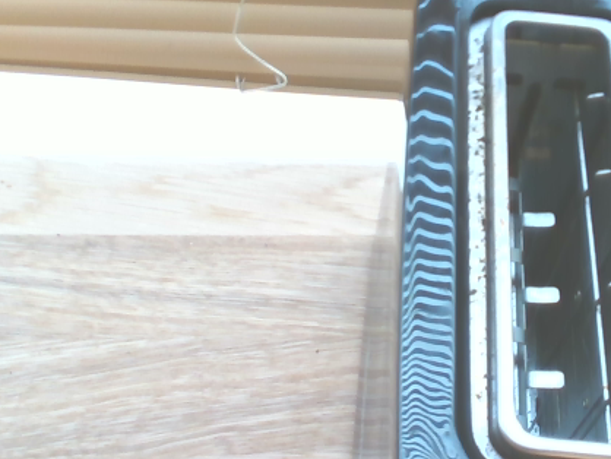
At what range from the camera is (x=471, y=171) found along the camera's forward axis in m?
0.221

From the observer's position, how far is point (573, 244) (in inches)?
9.68

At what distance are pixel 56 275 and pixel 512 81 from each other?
205 millimetres

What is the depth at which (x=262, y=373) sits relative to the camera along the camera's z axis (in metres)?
0.346

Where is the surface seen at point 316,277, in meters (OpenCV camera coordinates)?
(0.005, 0.020, 0.371)

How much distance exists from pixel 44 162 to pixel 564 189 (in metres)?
0.241

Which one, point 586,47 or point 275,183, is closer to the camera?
point 586,47

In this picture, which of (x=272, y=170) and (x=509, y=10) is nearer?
(x=509, y=10)

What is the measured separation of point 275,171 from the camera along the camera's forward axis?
405mm

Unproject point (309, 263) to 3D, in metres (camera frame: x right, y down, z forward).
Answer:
(0.002, 0.015, 0.375)

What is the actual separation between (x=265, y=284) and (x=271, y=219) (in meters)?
0.033

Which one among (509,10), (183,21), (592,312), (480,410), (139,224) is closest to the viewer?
(480,410)

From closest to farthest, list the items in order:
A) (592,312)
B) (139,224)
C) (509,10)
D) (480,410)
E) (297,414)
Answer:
(480,410)
(592,312)
(509,10)
(297,414)
(139,224)

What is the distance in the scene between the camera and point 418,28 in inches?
9.84

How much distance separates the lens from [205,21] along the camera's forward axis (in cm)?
43.6

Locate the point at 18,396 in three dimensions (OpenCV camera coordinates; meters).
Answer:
(-0.107, 0.063, 0.339)

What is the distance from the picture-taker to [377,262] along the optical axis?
37.7 centimetres

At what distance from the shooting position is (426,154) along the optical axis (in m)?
0.223

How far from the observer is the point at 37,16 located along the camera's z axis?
438 mm

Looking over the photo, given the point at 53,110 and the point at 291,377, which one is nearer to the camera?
the point at 291,377

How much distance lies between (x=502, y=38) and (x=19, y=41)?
0.911ft

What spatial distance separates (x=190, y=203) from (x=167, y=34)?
9.8 cm

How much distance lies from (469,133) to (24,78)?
0.278 meters
